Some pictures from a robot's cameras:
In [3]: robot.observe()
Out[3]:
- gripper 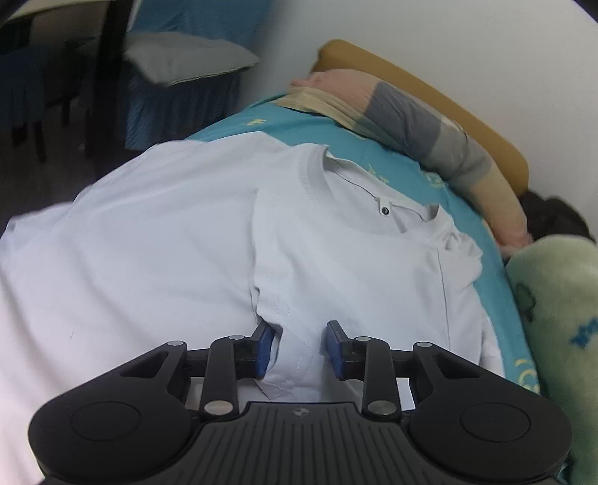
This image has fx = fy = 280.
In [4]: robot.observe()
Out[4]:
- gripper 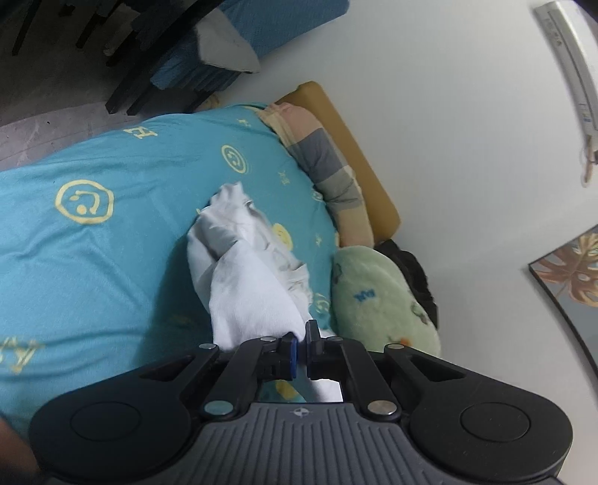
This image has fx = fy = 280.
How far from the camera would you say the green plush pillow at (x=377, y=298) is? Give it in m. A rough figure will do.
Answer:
about 0.65 m
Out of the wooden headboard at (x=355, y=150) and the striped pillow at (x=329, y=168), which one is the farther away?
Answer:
the wooden headboard
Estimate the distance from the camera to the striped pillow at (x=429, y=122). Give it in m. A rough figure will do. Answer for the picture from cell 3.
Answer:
about 0.49 m
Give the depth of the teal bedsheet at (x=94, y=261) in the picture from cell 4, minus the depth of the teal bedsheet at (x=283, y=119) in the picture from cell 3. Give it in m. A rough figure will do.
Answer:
-0.18 m
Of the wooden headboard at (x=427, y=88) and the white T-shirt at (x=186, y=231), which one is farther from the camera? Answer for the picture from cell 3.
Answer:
the wooden headboard
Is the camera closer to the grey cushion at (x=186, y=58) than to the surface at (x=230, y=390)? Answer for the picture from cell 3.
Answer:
no
